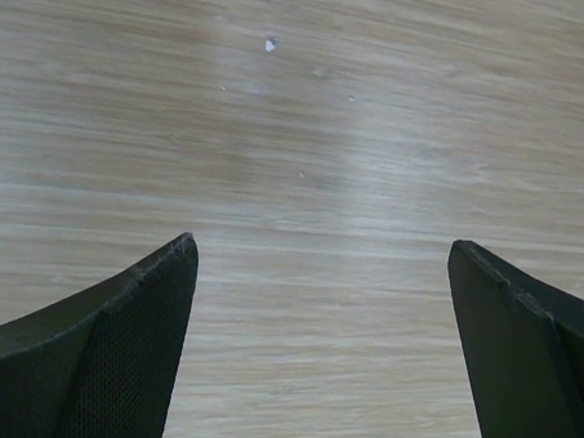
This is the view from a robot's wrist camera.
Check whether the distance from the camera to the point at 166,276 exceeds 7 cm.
Yes

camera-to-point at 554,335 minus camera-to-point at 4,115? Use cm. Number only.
-13.1

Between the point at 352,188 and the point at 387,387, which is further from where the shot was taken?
point at 387,387

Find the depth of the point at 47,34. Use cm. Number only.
20.4

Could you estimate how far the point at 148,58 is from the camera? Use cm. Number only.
21.4

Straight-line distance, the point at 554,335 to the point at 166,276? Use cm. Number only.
8.5

